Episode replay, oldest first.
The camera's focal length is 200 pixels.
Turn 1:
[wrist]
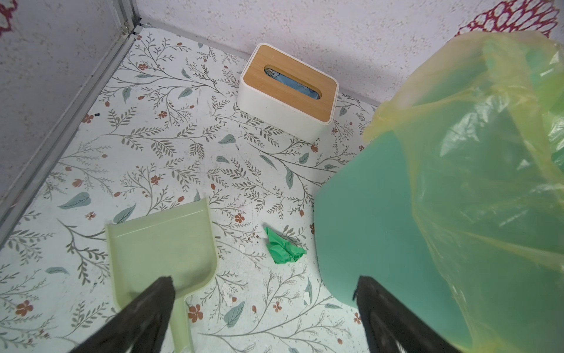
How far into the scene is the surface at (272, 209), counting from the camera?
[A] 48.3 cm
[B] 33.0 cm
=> B
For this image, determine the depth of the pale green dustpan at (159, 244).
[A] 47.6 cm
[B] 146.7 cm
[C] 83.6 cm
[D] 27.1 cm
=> D
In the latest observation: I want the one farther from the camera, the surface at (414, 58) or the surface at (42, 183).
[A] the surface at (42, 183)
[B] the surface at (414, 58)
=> B
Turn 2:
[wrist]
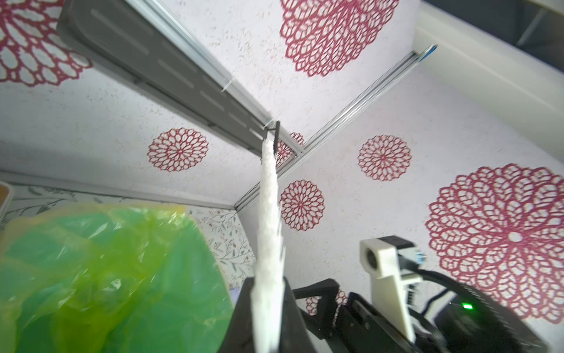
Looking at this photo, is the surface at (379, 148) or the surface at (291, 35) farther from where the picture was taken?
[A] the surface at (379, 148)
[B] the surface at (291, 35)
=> A
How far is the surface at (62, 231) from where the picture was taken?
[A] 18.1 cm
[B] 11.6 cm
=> A
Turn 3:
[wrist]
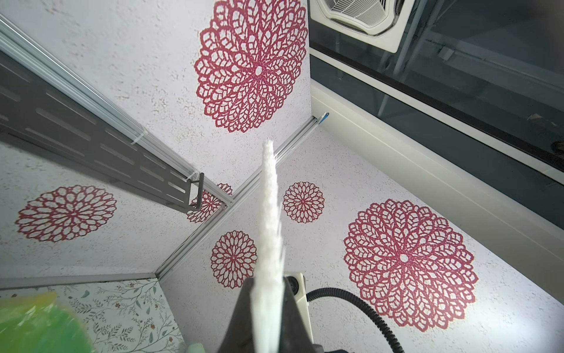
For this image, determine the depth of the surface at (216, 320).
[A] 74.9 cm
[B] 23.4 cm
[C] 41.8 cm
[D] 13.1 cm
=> A
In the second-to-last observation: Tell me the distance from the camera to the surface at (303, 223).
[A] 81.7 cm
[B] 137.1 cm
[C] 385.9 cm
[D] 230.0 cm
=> A
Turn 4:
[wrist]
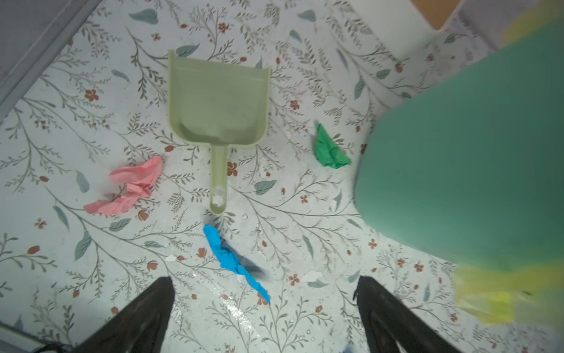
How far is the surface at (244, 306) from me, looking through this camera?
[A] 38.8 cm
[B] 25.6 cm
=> B
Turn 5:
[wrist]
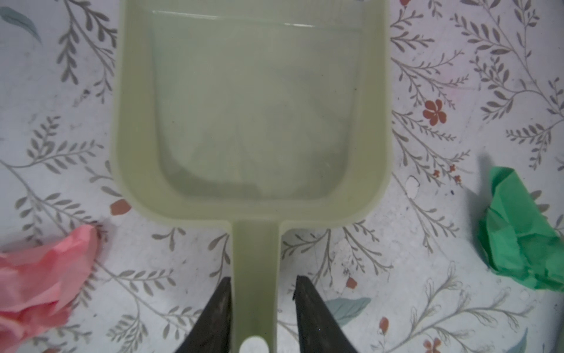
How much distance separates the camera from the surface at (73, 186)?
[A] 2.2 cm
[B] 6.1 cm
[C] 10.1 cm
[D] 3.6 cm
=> C
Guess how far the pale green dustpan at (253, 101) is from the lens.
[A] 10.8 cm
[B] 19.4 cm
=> A
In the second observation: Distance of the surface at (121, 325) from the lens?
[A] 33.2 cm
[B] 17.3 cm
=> A
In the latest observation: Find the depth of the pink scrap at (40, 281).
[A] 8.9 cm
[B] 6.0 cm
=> A
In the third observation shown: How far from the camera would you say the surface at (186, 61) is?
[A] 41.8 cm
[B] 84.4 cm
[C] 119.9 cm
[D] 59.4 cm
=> A
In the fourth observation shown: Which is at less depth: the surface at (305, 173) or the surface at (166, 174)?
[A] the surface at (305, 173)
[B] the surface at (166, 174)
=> B
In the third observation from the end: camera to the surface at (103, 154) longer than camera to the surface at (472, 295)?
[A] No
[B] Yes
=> A
